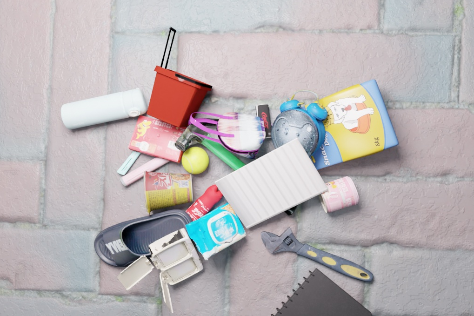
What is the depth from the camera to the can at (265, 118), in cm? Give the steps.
Opposite edges: (262, 104), (266, 138)
Real span across the line of sight ≈ 8.1 cm
Span in the image = √((266 − 262)² + (138 − 104)²) = 34 px
Focal length ≈ 430 px
Depth = focal length × real span / span in the image = 430 × 8.1 / 34 = 102.4 cm
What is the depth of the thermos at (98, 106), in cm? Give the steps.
Opposite edges: (61, 118), (145, 100)
Real span across the line of sight ≈ 21.2 cm
Span in the image = √((145 − 61)² + (118 − 100)²) = 86 px
Depth = focal length × real span / span in the image = 430 × 21.2 / 86 = 106.0 cm
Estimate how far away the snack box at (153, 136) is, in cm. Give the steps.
Opposite edges: (131, 138), (182, 153)
Real span across the line of sight ≈ 13.0 cm
Span in the image = √((182 − 131)² + (153 − 138)²) = 53 px
Depth = focal length × real span / span in the image = 430 × 13.0 / 53 = 105.5 cm
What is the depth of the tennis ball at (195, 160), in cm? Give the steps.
Opposite edges: (181, 161), (209, 160)
Real span across the line of sight ≈ 6.8 cm
Span in the image = √((209 − 181)² + (161 − 160)²) = 28 px
Depth = focal length × real span / span in the image = 430 × 6.8 / 28 = 104.4 cm
